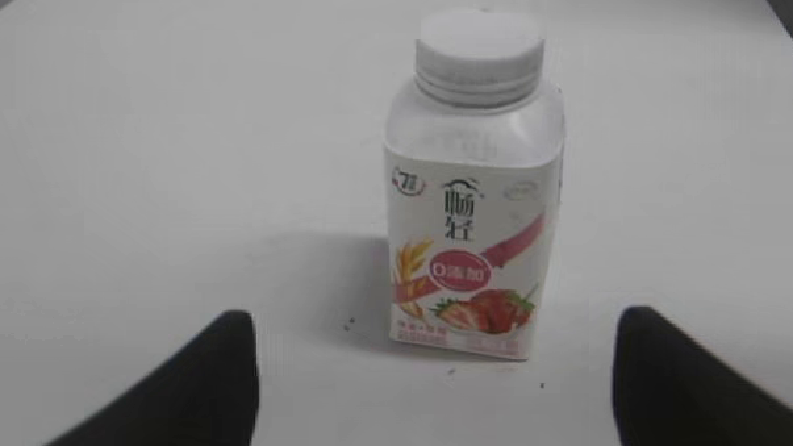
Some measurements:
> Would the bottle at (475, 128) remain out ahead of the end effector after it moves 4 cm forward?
yes
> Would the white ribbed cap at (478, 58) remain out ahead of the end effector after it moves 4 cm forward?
yes
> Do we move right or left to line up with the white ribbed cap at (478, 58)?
right
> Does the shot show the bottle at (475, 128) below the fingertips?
no
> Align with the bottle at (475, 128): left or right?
right
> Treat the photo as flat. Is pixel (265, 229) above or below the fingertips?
above
